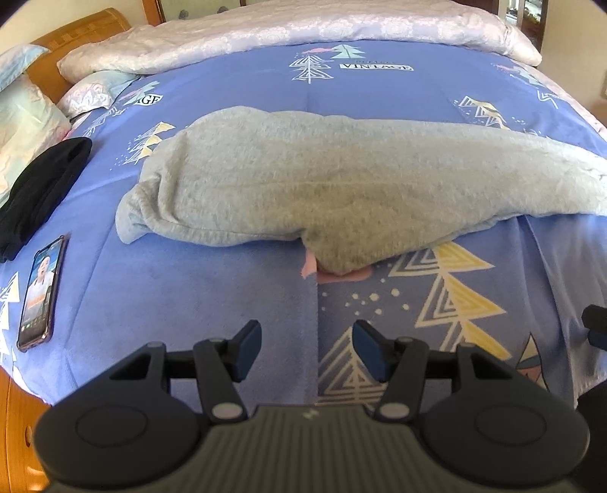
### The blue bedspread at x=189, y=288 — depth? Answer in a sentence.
The depth of the blue bedspread at x=189, y=288 is 0.217 metres.

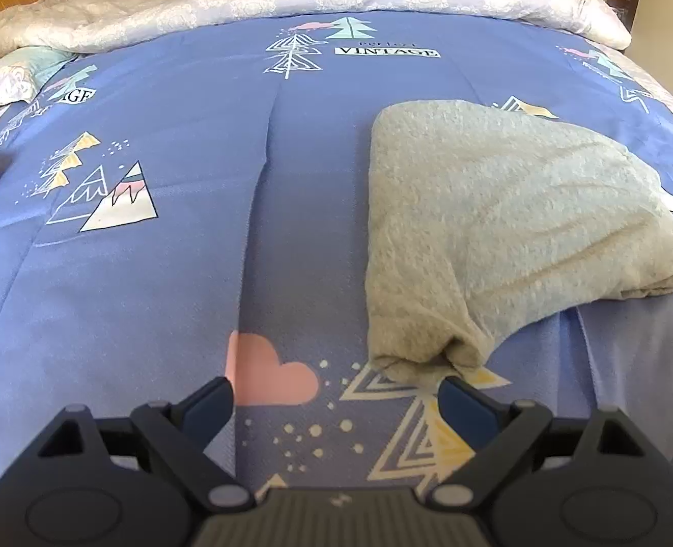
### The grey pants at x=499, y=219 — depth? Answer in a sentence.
The depth of the grey pants at x=499, y=219 is 0.229 metres.

